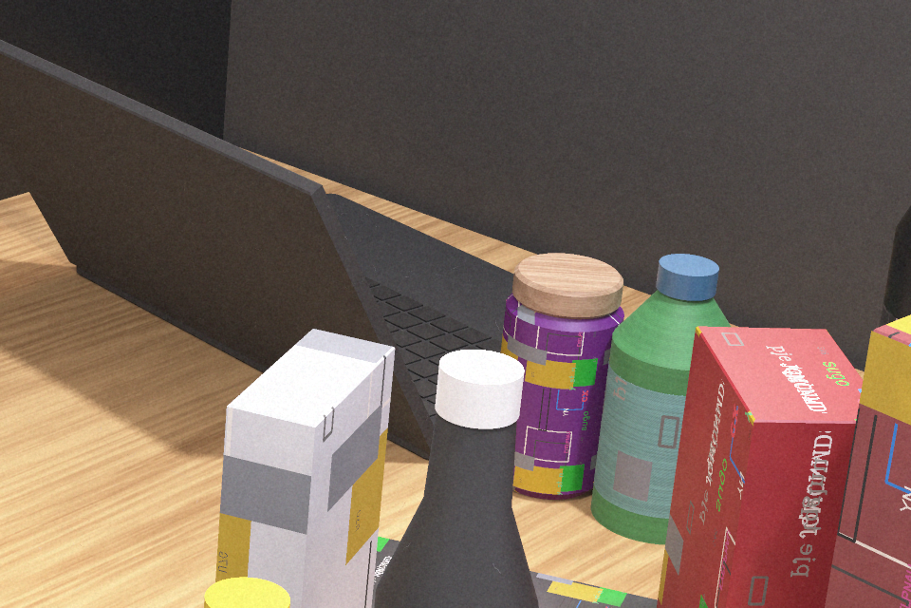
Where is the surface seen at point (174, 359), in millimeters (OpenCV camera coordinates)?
(-159, 31, 1437)

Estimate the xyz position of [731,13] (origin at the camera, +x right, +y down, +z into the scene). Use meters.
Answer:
(0.165, -0.174, 1.521)

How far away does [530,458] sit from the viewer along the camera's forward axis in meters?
1.304

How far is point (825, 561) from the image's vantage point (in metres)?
1.040

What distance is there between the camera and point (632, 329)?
1264mm

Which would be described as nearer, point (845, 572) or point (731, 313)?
point (845, 572)

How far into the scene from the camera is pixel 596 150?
1607 mm

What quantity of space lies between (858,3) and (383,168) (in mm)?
387

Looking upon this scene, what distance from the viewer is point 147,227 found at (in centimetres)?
139.8

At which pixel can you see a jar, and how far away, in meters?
(560, 368), 1.283 meters

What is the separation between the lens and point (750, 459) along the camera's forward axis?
1.015 metres

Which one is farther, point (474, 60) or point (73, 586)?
point (474, 60)

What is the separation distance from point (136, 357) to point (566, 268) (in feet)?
0.908

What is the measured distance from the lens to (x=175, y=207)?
134.6 cm

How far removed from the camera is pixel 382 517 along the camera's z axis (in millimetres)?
1282

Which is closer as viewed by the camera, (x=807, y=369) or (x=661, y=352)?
(x=807, y=369)

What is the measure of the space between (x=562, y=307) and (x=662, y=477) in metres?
0.099

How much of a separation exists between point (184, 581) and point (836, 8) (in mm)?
538

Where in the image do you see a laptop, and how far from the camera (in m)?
[239, 239], 1.313 m
